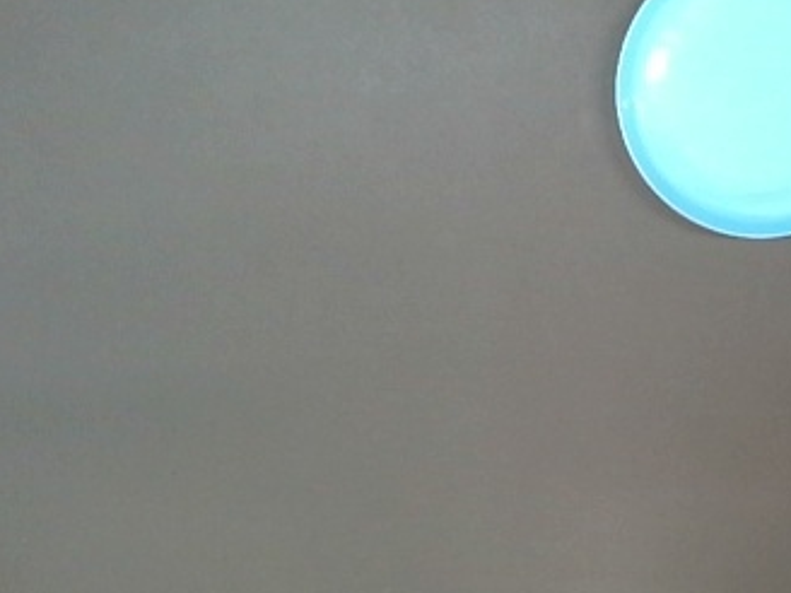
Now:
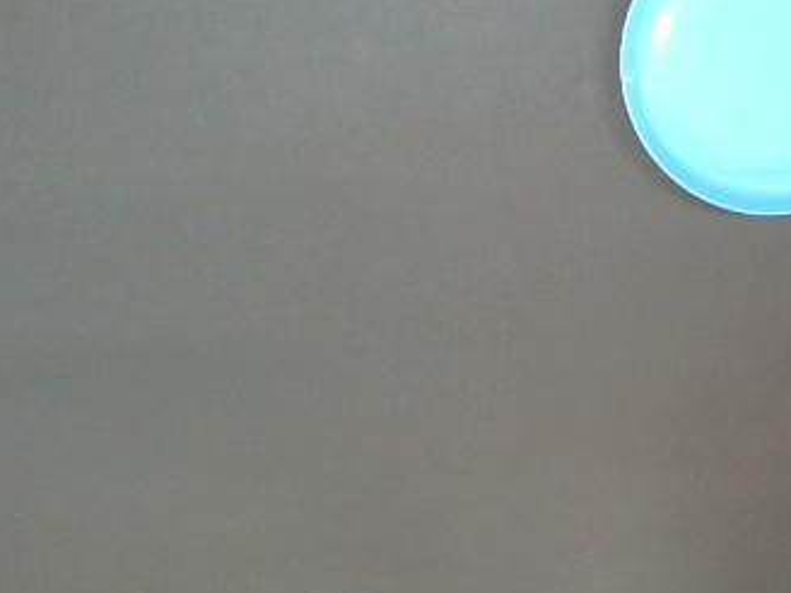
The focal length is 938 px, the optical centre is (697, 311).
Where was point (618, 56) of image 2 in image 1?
[614, 86]
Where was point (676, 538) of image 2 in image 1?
[674, 559]
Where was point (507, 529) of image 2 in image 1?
[507, 551]
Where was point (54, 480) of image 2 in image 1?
[59, 507]
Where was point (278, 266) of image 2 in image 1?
[283, 293]
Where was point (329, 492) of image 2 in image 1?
[331, 517]
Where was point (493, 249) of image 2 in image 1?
[493, 274]
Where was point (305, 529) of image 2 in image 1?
[306, 553]
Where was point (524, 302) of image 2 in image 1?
[523, 326]
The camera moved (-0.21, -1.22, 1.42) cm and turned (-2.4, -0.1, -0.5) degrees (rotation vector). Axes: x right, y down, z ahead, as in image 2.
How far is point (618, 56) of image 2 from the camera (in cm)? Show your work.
Match in image 1: (614, 86)
Lens distortion: small
Without the rotation = (614, 86) rotated by (2.4, 0.1, 0.5) degrees = (617, 43)
Shift in y = 43 - 56 = -13 px
Pixels from centre = 43 - 311 = -268 px
Depth = (focal length · move down - pixels from centre · move ahead) / shift = (938 · (-1.22) - (-268) · 1.42) / (-13) = (-1144.36 - (-380.56)) / (-13) = -763.8 / (-13) = 58.8 cm
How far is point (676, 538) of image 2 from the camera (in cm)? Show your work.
Match in image 1: (674, 559)
Lens distortion: small
Without the rotation = (674, 559) rotated by (2.4, 0.1, 0.5) degrees = (674, 517)
Shift in y = 517 - 538 = -21 px
Pixels from centre = 517 - 311 = 206 px
Depth = (focal length · move down - pixels from centre · move ahead) / shift = (938 · (-1.22) - 206 · 1.42) / (-21) = (-1144.36 - 292.52) / (-21) = -1436.88 / (-21) = 68.4 cm
